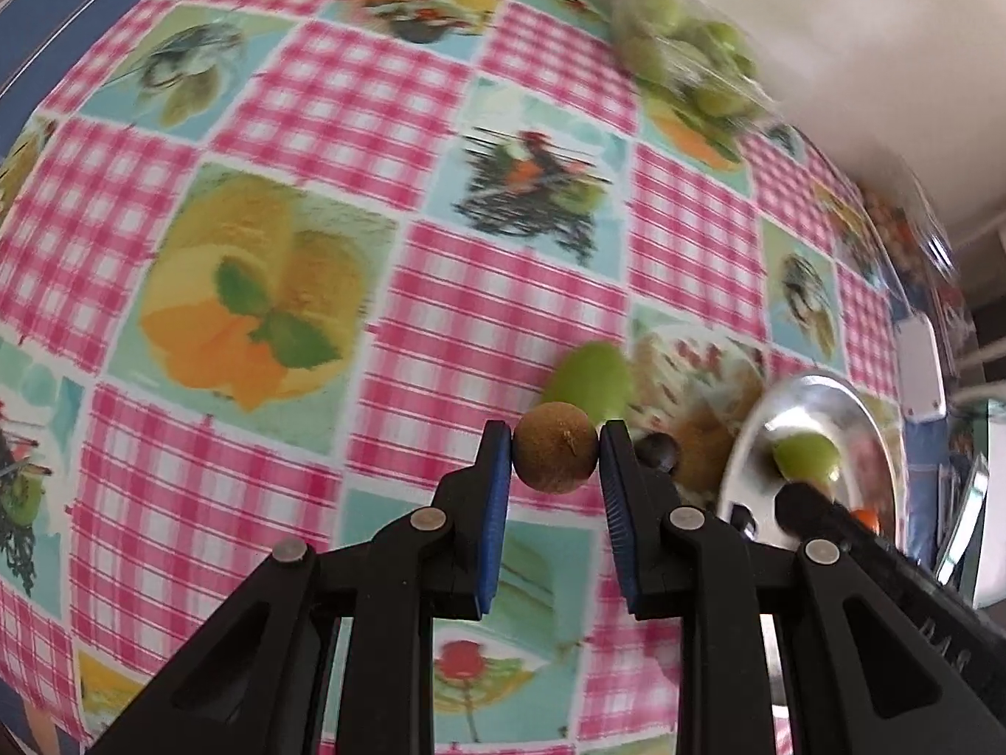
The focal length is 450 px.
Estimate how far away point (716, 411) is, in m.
0.257
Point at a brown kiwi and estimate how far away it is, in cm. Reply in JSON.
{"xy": [554, 442], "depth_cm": 11.6}
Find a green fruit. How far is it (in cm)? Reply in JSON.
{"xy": [591, 378], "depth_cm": 19.2}
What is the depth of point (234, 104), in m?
0.187
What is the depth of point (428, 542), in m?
0.069
